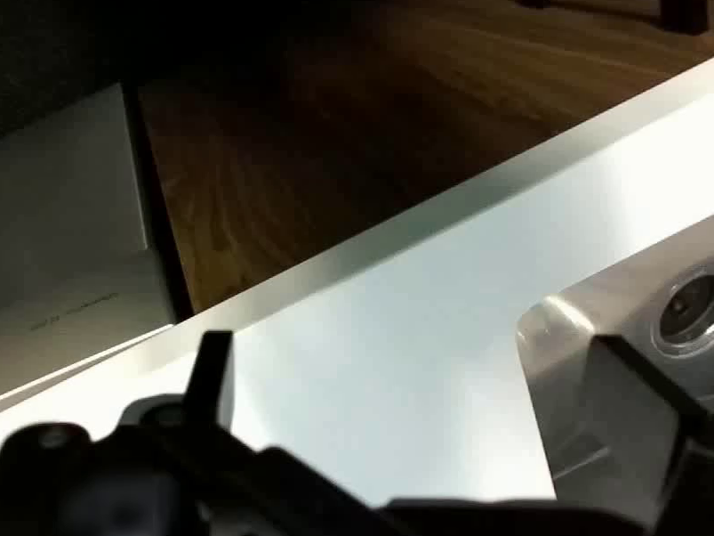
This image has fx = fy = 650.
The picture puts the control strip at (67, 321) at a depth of forty-one centimetres.
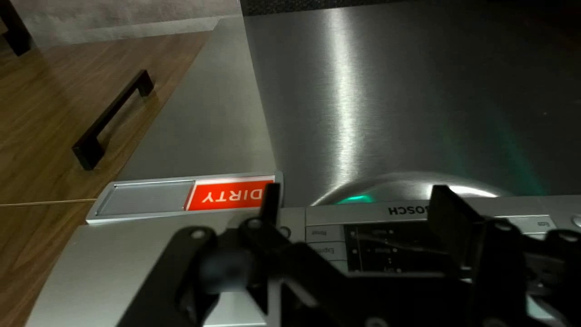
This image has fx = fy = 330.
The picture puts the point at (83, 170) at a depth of forty centimetres.
